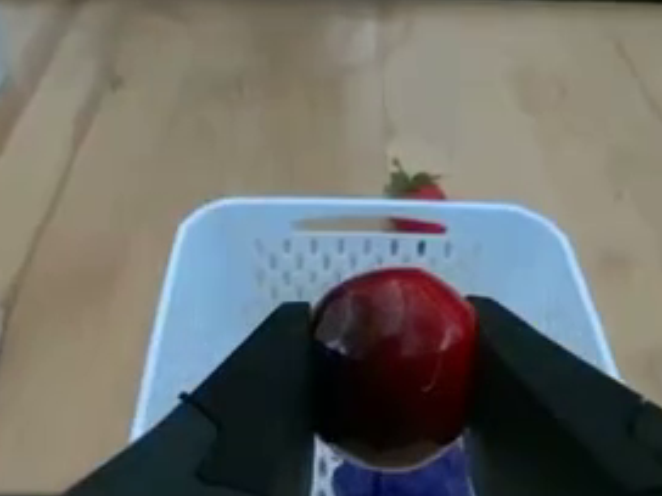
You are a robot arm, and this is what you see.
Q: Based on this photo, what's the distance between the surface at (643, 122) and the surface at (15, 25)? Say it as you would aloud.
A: Four hundred sixty-one millimetres.
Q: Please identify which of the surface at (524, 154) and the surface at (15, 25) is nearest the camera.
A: The surface at (524, 154).
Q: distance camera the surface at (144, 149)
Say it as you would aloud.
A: Four hundred seventy-six millimetres.
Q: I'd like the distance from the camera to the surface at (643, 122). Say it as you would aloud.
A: Five hundred thirteen millimetres.
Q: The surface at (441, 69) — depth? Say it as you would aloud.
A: Five hundred fifty-eight millimetres.
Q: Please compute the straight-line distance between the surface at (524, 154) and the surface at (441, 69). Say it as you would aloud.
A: One hundred ten millimetres.
